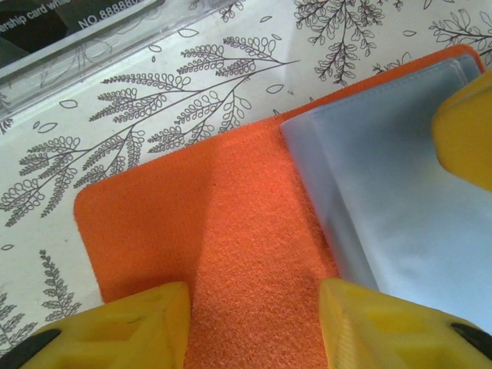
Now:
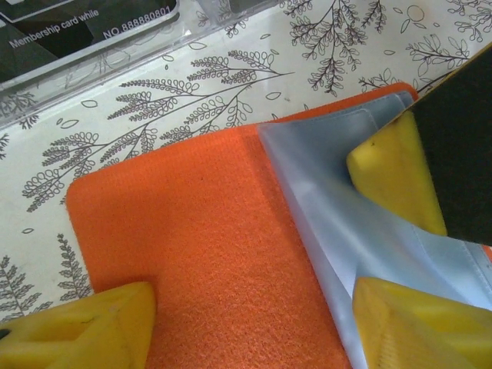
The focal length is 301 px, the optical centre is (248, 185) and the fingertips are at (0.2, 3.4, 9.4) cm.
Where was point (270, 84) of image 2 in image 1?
[271, 76]
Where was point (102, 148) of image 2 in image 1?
[84, 154]
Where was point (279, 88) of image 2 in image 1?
[281, 80]
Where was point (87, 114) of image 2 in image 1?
[66, 116]
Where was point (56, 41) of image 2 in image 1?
[24, 34]
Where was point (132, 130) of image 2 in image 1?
[117, 133]
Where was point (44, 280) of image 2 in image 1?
[28, 299]
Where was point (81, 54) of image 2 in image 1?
[56, 47]
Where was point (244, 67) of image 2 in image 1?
[242, 56]
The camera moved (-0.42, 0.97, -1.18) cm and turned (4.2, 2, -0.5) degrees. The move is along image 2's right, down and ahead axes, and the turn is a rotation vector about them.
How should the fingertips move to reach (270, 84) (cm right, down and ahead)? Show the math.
Match in image 1: (271, 76)
Lens distortion: small
Corrected for the turn = (271, 76) rotated by (-4.2, -2, 0.5) degrees = (261, 101)
Parallax in y = 101 - 84 = 17 px
Pixels from centre = 101 - 185 = -84 px
Depth = (focal length * move down - pixels from centre * move ahead) / parallax = (301 * 0.97 - (-84) * (-1.18)) / 17 = (291.97 - 99.12) / 17 = 192.85 / 17 = 11.3 cm
Right of the camera = (x - centre x) * depth / focal length = (270 - 248) * 11.3 / 301 = 0.8 cm
Down from the camera = (y - centre y) * depth / focal length = (84 - 185) * 11.3 / 301 = -3.8 cm
Offset = (right, down, depth) - fingertips = (0.8, -3.8, 11.3) - (0.2, 3.4, 9.4) = (0.6, -7.2, 1.9) cm
Between the fingers? no
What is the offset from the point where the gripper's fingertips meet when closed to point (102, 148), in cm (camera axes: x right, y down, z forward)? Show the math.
Match in image 1: (84, 154)
Lens distortion: small
Corrected for the turn = (84, 154) rotated by (-4.2, -2, 0.5) degrees = (71, 174)
Parallax in x = 71 - 102 = -31 px
Pixels from centre = 71 - 248 = -177 px
Depth = (focal length * move right - pixels from centre * move ahead) / parallax = (301 * (-0.42) - (-177) * (-1.18)) / (-31) = (-126.42 - 208.86) / (-31) = -335.28 / (-31) = 10.8 cm
Right of the camera = (x - centre x) * depth / focal length = (102 - 248) * 10.8 / 301 = -5.2 cm
Down from the camera = (y - centre y) * depth / focal length = (148 - 185) * 10.8 / 301 = -1.3 cm
Offset = (right, down, depth) - fingertips = (-5.2, -1.3, 10.8) - (0.2, 3.4, 9.4) = (-5.4, -4.7, 1.4) cm
Between the fingers? no
